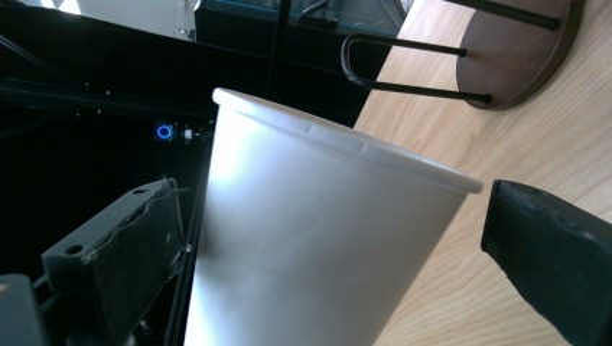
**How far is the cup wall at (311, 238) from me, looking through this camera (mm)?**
66 millimetres

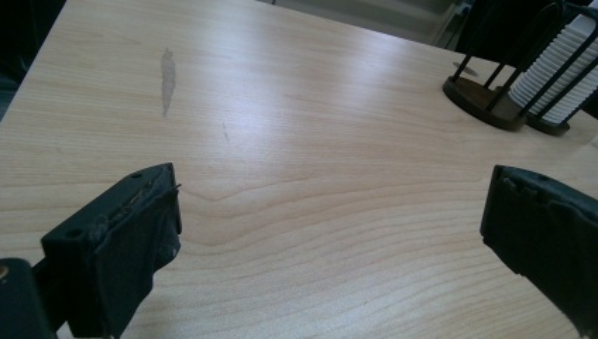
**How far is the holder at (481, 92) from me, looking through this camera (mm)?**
399 millimetres

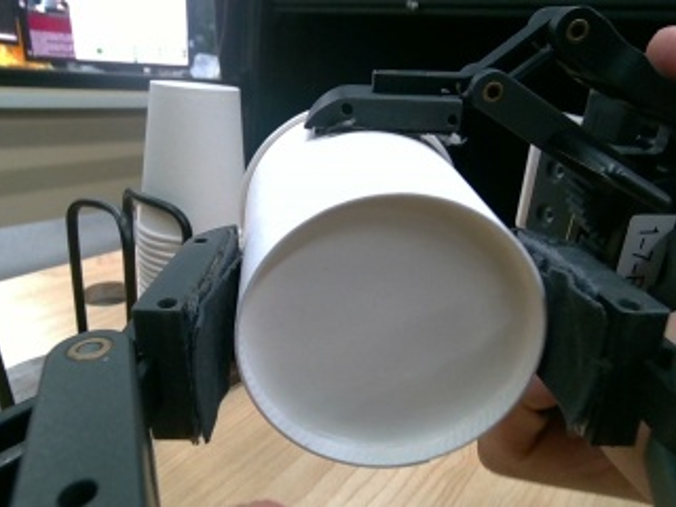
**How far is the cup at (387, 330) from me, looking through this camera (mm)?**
88 millimetres

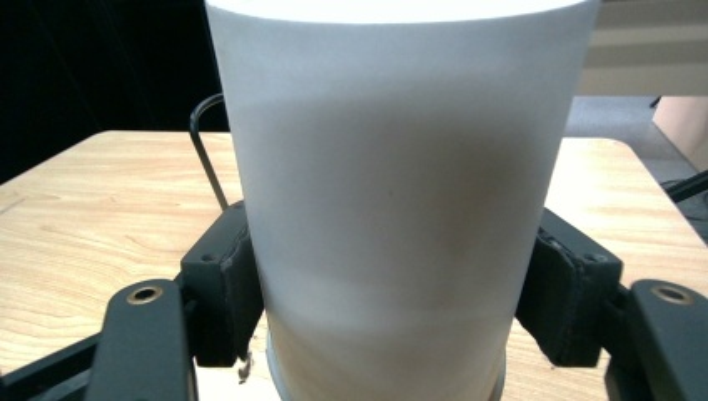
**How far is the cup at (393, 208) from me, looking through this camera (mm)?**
49 millimetres

